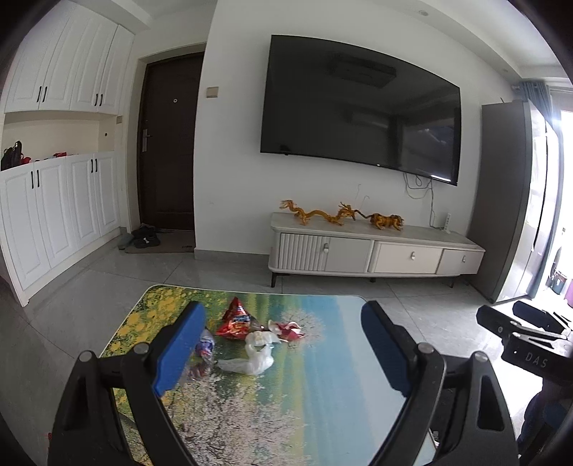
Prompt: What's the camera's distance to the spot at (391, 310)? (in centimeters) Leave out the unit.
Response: 120.5

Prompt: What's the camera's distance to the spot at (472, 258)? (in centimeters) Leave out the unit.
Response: 133.0

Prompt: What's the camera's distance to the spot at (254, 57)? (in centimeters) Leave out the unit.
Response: 113.1

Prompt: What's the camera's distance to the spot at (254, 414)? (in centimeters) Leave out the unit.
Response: 24.9

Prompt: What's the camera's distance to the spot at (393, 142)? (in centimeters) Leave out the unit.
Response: 127.0

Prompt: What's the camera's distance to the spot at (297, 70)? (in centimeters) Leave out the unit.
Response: 109.6

